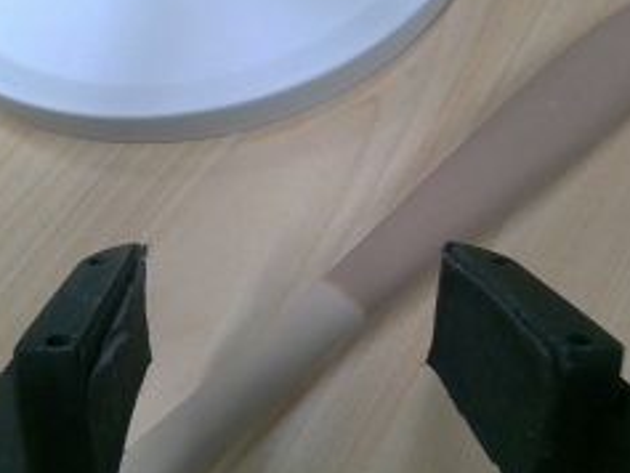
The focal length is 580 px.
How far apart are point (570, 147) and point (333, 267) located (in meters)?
0.071

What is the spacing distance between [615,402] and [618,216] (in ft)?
0.331

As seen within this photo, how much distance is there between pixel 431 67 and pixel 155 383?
120 mm

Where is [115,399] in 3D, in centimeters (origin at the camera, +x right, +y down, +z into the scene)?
(-2.7, 2.2, 7.6)

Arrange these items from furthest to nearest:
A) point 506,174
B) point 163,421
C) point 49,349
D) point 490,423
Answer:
point 506,174 → point 163,421 → point 490,423 → point 49,349

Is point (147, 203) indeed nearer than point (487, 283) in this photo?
No

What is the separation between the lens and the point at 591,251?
157mm

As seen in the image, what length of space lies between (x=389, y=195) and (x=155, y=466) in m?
0.093

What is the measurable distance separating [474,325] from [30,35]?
0.511 ft

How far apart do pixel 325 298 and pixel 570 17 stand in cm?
11.5

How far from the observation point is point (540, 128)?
0.537 feet

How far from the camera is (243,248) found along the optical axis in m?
0.155

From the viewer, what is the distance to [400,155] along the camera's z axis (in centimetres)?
16.6

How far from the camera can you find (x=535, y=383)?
0.075 metres

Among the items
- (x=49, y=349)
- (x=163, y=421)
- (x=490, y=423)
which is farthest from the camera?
(x=163, y=421)

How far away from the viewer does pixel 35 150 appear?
0.541 ft

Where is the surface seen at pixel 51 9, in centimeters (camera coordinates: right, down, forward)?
(-8.2, -7.1, 17.2)

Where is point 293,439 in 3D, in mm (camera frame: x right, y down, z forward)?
(-5, 49, 138)

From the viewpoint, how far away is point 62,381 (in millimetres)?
65

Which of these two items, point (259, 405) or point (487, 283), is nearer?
point (487, 283)

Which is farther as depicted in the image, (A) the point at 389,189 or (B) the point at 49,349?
(A) the point at 389,189

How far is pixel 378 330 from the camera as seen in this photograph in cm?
14.8

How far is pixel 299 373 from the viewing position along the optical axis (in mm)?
143
